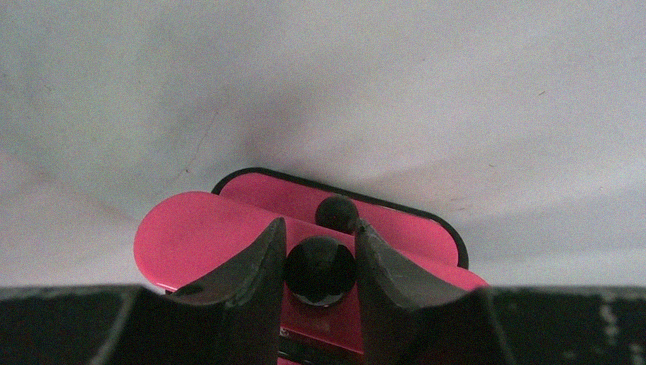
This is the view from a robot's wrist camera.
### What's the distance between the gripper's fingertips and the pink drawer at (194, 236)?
about 6.1 cm

